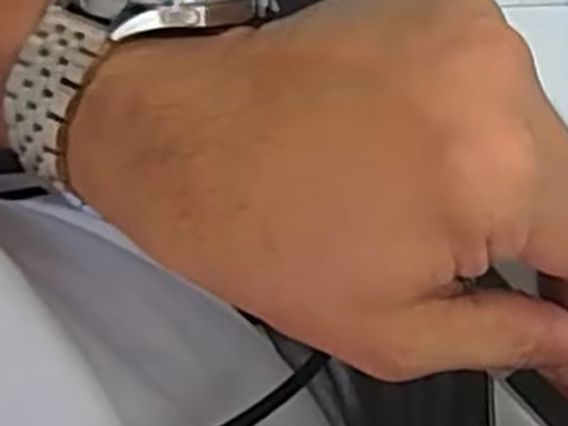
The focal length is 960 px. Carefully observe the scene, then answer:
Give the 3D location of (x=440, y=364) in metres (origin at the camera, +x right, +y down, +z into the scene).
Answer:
(0.039, 0.038, 0.239)

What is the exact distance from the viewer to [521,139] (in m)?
0.198

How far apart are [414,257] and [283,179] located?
1.29 inches

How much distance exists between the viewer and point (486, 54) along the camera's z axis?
0.205 meters

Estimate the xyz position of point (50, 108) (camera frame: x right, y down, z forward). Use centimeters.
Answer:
(-5.3, -2.5, 25.1)

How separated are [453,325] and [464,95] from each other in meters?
0.064

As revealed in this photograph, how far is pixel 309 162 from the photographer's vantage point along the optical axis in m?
0.211

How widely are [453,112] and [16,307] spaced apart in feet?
0.453

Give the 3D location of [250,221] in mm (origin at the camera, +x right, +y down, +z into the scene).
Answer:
(-6, 2, 219)

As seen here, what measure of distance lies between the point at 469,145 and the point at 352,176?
26mm

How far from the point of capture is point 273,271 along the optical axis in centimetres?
22.2

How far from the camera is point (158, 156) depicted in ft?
0.750

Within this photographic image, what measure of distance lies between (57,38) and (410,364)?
0.383 ft

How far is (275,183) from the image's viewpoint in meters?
0.214

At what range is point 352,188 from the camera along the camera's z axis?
0.207 m

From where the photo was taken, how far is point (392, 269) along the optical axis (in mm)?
212

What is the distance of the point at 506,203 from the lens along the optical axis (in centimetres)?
19.8
